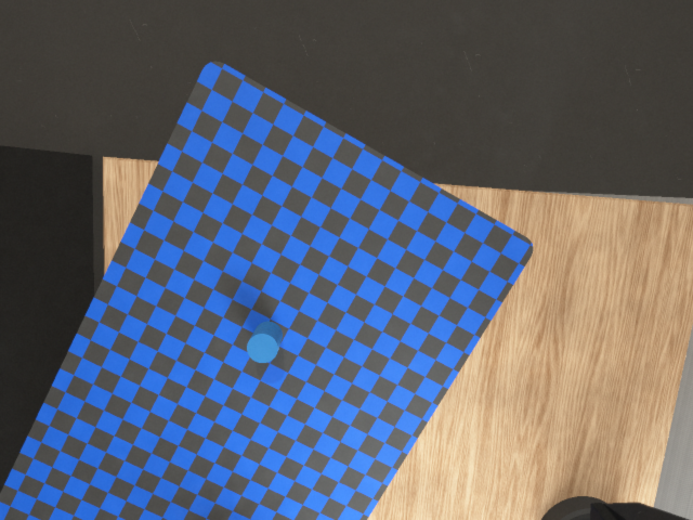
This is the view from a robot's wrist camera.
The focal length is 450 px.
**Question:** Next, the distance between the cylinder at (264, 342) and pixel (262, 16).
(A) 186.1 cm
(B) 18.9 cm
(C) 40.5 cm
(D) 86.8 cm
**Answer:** (D) 86.8 cm

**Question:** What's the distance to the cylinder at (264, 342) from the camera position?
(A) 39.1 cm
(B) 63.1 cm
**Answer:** (A) 39.1 cm

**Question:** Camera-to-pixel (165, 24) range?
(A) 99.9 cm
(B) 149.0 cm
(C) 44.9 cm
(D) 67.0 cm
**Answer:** (A) 99.9 cm

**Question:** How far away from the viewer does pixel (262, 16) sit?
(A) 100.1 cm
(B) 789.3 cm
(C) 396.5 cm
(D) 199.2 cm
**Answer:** (A) 100.1 cm

